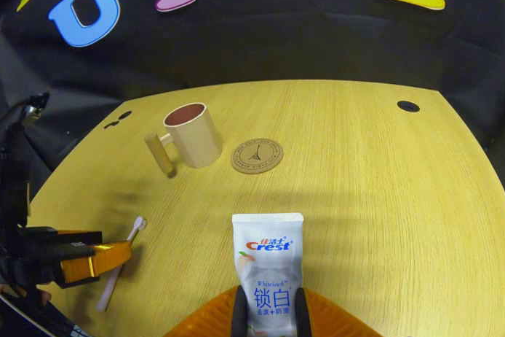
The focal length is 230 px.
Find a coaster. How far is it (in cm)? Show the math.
Location: (257, 155)
Endpoints: (231, 156), (282, 156)
Span in pixels = 282 − 231 = 51 px
Physical span ≈ 9.2 cm
Depth = focal length × physical span / span in pixels = 230 × 9.2 / 51 = 41.5 cm
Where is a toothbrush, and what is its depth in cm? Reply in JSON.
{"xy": [108, 292], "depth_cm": 25.7}
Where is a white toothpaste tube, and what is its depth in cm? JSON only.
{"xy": [268, 271], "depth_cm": 13.2}
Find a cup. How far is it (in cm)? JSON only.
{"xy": [192, 133], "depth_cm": 35.6}
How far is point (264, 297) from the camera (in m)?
0.126
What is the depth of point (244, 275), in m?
0.132
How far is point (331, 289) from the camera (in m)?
0.237
